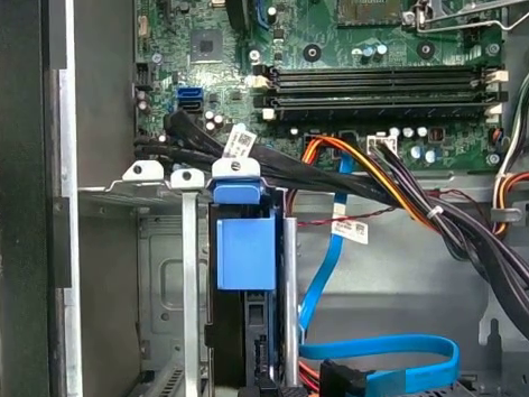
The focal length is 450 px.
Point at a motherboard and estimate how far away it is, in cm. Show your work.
Pixel: (295, 52)
Endpoints: (137, 67), (501, 67)
Size in pixels = 501 - 137 = 364 px
Actual size ≈ 23.7 cm
Depth = focal length * actual size / size in pixels = 450 * 23.7 / 364 = 29.3 cm
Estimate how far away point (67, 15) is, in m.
0.15
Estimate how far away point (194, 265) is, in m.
0.17
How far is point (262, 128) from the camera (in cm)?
29.8
